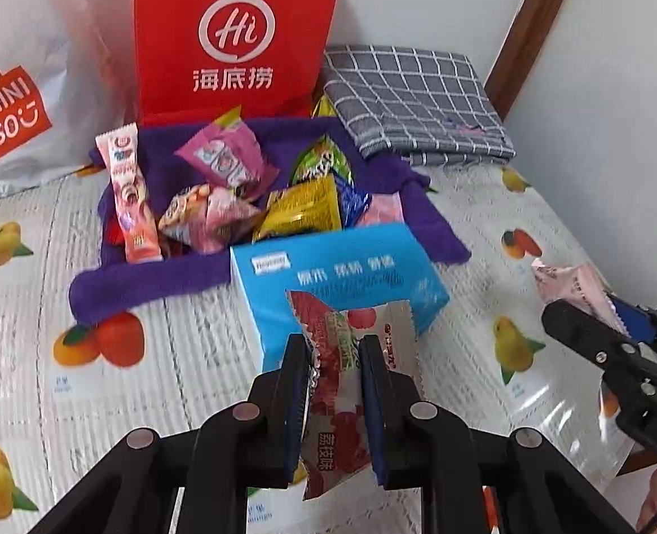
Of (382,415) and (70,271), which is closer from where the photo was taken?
(382,415)

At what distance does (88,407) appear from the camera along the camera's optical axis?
197mm

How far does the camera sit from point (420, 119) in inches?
18.01

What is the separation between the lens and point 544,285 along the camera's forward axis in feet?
0.531

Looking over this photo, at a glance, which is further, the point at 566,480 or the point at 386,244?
the point at 386,244

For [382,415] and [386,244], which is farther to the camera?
[386,244]

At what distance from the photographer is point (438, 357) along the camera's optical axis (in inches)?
11.48

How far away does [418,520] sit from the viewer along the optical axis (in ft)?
0.652

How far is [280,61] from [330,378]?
372 mm

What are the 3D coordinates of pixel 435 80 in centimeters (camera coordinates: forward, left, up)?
(52.5, -18.8, 32.6)

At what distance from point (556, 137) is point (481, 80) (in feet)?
0.688

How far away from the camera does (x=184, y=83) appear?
0.332 meters

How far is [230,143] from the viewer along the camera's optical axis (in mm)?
304

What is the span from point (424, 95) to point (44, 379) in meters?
0.623

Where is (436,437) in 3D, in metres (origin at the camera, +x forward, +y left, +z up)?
(0.069, -0.024, -0.039)

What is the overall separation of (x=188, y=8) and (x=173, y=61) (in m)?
0.065

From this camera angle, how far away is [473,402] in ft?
0.874

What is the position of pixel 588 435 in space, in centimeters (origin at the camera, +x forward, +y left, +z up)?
(25.9, -27.5, -18.2)

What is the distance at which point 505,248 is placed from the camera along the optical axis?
0.404 m

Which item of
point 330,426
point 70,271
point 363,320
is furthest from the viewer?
point 70,271

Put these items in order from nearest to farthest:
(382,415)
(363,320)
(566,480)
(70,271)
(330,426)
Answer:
1. (566,480)
2. (382,415)
3. (330,426)
4. (363,320)
5. (70,271)

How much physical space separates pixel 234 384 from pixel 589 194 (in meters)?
0.697

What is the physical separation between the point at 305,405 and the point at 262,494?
14.8cm
